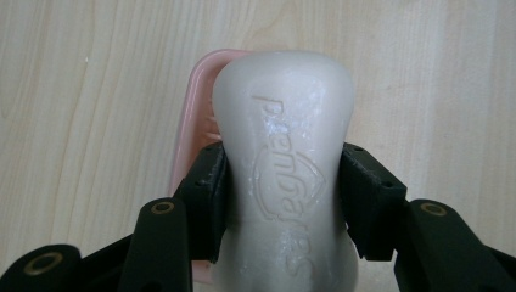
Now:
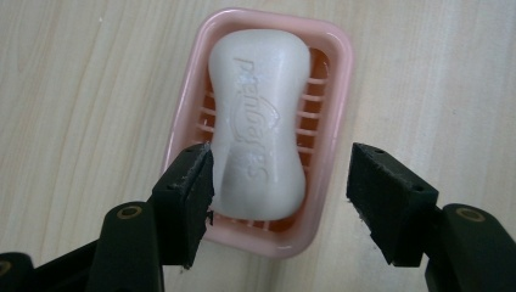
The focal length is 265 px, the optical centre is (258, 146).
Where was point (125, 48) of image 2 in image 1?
[115, 87]
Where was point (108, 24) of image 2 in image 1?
[95, 64]
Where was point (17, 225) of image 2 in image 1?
hidden
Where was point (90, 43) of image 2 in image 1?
[78, 84]
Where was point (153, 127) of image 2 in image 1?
[151, 167]
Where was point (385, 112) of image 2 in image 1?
[380, 139]
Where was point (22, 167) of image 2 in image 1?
[14, 217]
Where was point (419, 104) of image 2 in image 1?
[412, 129]
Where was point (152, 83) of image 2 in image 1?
[146, 122]
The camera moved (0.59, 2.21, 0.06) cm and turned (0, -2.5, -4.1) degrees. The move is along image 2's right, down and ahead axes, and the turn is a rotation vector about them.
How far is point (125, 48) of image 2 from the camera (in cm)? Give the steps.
In image 1: (115, 87)
Lens distortion: small
Corrected for the turn = (115, 87) rotated by (0, 2.5, 4.1) degrees = (134, 79)
Disparity in y = 79 - 48 = 31 px
Pixels from centre = 79 - 146 = -67 px
Depth = (focal length * move down - pixels from centre * move ahead) / disparity = (265 * 2.21 - (-67) * 0.06) / 31 = (585.65 - (-4.02)) / 31 = 589.67 / 31 = 19.0 cm
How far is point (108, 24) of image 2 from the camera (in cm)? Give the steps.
In image 1: (95, 64)
Lens distortion: small
Corrected for the turn = (95, 64) rotated by (0, 2.5, 4.1) degrees = (117, 55)
Disparity in y = 55 - 24 = 31 px
Pixels from centre = 55 - 146 = -91 px
Depth = (focal length * move down - pixels from centre * move ahead) / disparity = (265 * 2.21 - (-91) * 0.06) / 31 = (585.65 - (-5.46)) / 31 = 591.11 / 31 = 19.1 cm
